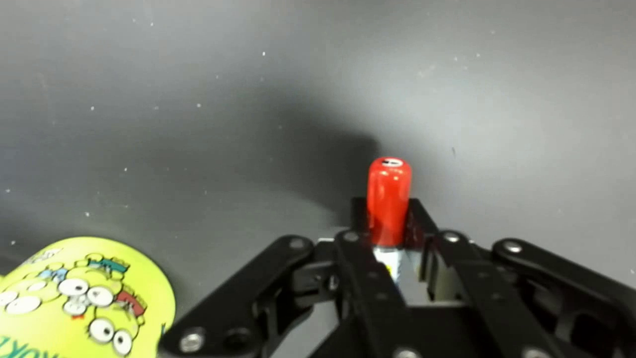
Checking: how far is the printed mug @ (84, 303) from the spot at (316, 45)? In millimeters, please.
It's about 151 millimeters.

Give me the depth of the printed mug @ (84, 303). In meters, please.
Somewhere near 0.156 meters.

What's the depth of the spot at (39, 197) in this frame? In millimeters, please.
It's 187 millimeters away.

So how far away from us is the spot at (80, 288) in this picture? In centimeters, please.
The depth is 16.1 centimeters.

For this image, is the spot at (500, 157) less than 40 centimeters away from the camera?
yes

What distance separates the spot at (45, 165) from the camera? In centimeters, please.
About 18.1 centimeters from the camera.

